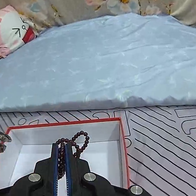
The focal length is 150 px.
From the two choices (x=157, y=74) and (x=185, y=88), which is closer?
(x=185, y=88)

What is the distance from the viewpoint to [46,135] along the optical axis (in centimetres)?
28.2

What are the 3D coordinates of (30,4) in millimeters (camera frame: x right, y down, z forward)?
(-427, -684, 834)

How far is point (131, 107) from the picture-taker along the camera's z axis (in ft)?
1.182

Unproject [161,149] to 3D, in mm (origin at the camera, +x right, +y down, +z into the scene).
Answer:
(130, 94, 266)

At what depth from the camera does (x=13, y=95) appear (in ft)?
1.348

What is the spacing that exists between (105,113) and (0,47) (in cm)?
77.1

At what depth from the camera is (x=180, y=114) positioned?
32.5 cm

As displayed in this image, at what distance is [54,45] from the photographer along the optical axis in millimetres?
702

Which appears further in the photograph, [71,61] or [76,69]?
[71,61]

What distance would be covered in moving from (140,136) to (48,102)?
0.771 ft

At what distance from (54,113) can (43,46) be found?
1.641ft

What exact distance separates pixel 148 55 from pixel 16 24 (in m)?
0.812

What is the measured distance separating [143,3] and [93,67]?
29.72 inches

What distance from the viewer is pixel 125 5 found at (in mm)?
881

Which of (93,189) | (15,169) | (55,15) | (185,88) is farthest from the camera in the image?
(55,15)

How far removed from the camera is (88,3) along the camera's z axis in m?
0.877

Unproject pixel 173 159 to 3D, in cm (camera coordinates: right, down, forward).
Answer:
(15.1, 10.8, 24.4)

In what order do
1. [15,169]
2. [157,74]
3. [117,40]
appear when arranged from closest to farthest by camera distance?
[15,169] < [157,74] < [117,40]

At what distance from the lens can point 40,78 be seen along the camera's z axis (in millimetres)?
466

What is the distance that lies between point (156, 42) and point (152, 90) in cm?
35.6

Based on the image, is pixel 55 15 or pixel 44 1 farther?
pixel 55 15

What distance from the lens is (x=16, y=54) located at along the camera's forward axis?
725 mm
